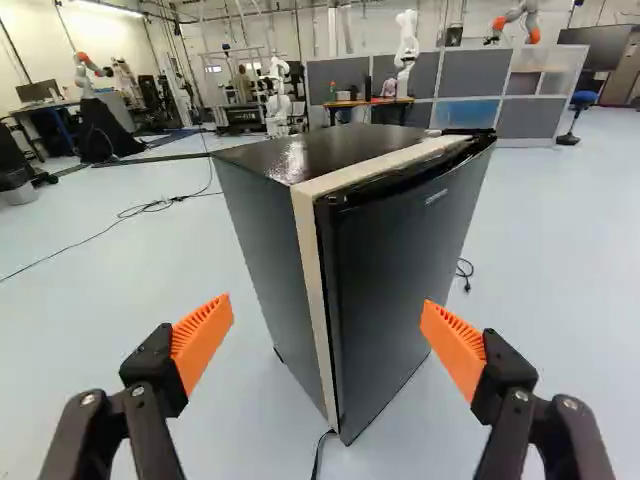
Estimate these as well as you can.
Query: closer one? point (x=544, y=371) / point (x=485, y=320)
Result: Point (x=544, y=371).
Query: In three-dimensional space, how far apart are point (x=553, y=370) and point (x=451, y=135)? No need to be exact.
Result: 969 millimeters.
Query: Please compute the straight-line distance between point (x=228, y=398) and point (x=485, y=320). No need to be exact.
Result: 1112 millimeters.
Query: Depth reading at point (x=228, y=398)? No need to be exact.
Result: 854 millimeters.
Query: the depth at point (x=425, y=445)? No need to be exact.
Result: 715 millimeters.
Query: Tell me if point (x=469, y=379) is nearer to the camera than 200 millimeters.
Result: Yes.
